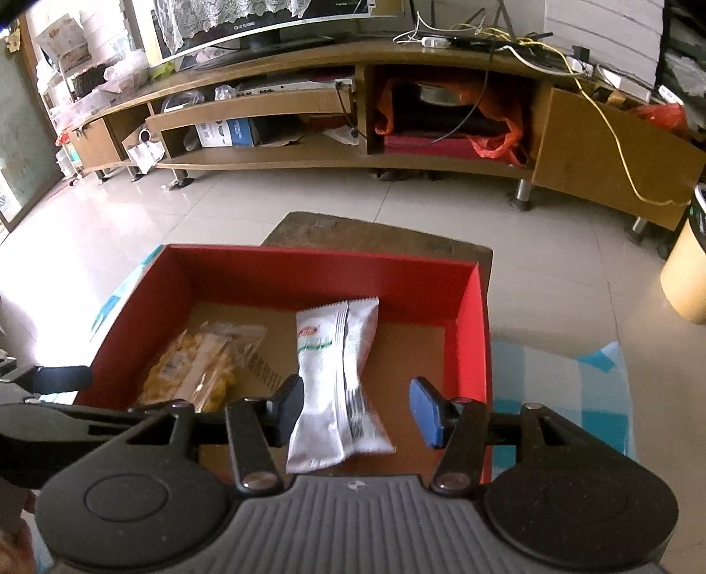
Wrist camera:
The segment joining pixel (121, 150) and the light white packet at (338, 389) has a length of 54.2 inches.
As far as I can tell, the light white packet at (338, 389) is 8.3 inches from the camera.
Measured from the camera, pixel (76, 326) is 26.1 inches away.
From the viewpoint of this photo, pixel (372, 267) is 9.1 inches away.
From pixel (435, 71) to pixel (293, 509) it is 30.3 inches.
